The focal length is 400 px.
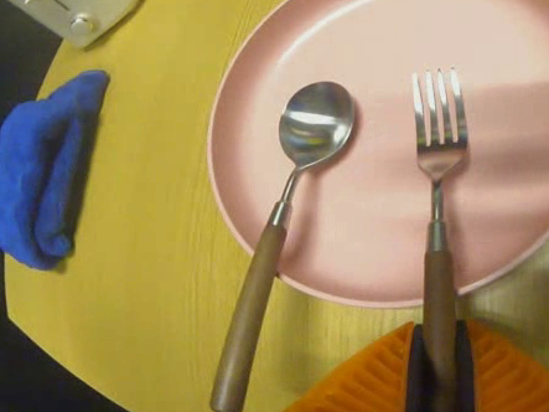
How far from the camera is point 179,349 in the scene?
0.226 metres

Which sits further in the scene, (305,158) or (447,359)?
(305,158)

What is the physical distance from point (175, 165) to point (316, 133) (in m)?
0.114

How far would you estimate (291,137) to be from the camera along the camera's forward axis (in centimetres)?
18.9

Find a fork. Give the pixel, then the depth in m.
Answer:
[440, 134], 0.156 m

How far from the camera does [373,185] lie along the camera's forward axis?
17.2 cm

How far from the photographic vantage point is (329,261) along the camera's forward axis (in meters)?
0.174

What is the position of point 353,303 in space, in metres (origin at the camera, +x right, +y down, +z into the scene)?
(0.028, 0.043, 0.149)

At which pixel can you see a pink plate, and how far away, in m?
(496, 29), 0.149 m

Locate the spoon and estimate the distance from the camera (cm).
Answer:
(304, 156), 18.5 cm

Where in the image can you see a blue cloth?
[40, 168]

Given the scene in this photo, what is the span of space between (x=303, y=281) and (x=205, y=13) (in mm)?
252

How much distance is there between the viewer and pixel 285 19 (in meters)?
0.206

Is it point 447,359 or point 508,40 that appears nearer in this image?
point 447,359

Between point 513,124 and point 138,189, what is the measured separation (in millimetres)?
243

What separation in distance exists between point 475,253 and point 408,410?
0.080 metres

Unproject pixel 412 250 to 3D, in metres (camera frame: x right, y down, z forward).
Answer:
(0.055, 0.021, 0.155)

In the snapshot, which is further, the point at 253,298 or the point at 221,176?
the point at 221,176

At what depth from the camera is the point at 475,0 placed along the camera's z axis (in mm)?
157

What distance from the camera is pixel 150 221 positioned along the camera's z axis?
0.855ft

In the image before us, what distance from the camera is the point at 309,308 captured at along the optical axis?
185mm
